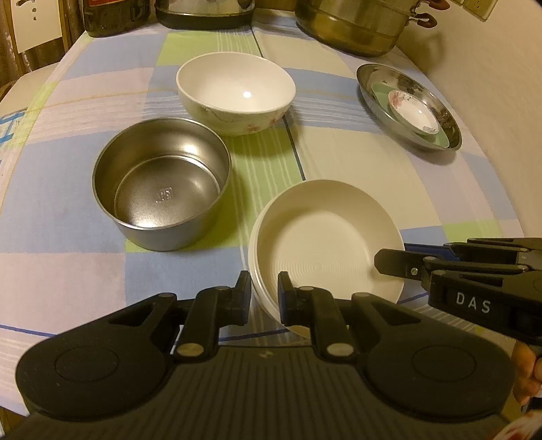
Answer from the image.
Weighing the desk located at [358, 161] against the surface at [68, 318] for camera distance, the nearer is the surface at [68, 318].
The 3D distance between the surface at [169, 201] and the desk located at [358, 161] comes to 21.5 cm.
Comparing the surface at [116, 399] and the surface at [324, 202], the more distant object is the surface at [324, 202].
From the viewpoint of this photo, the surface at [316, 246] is 19.4 cm away.
